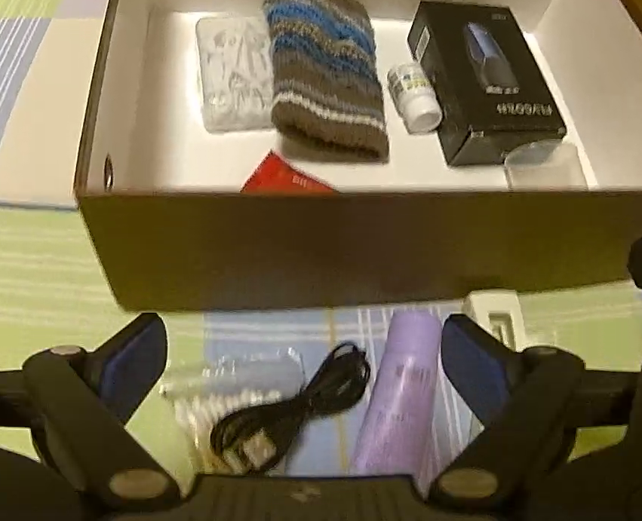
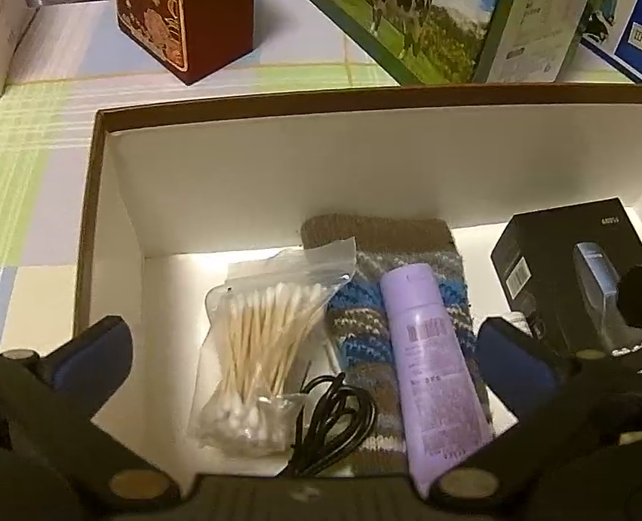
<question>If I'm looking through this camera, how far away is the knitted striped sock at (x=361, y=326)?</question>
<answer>Approximately 0.253 metres.</answer>
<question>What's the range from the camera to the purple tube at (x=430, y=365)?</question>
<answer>Somewhere near 0.251 metres.</answer>
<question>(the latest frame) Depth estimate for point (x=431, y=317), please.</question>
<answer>Close to 0.261 metres.</answer>
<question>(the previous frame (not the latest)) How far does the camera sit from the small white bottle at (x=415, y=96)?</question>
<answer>The depth is 0.361 metres.</answer>
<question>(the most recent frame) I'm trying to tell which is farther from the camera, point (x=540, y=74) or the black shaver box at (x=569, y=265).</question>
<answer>The more distant is point (x=540, y=74).</answer>
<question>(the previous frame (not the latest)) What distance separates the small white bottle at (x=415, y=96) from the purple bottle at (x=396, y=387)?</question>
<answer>Somewhere around 0.193 metres.</answer>
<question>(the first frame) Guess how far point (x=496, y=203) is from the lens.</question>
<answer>About 0.225 metres from the camera.</answer>
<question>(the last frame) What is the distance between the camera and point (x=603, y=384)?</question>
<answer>It's 0.084 metres away.</answer>
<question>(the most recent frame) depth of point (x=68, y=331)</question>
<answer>Maybe 0.287 metres.</answer>
